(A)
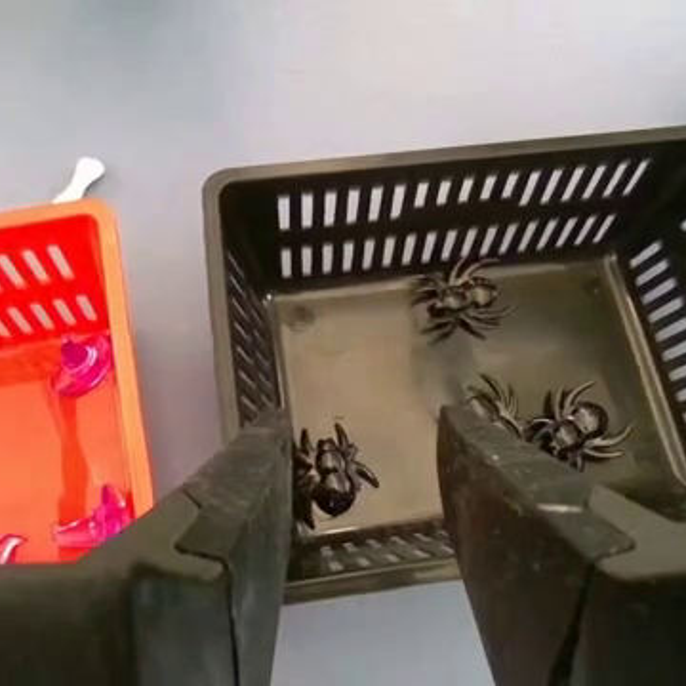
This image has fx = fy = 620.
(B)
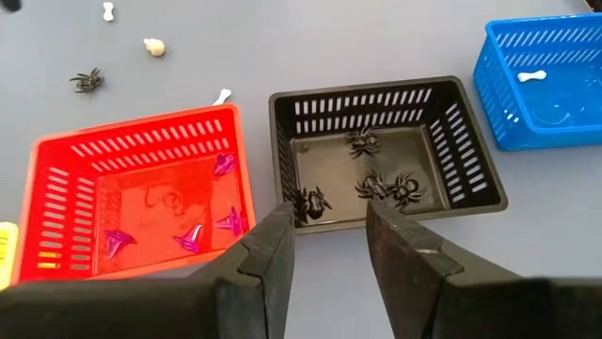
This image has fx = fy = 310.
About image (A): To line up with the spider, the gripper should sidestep right.
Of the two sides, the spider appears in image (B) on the left.
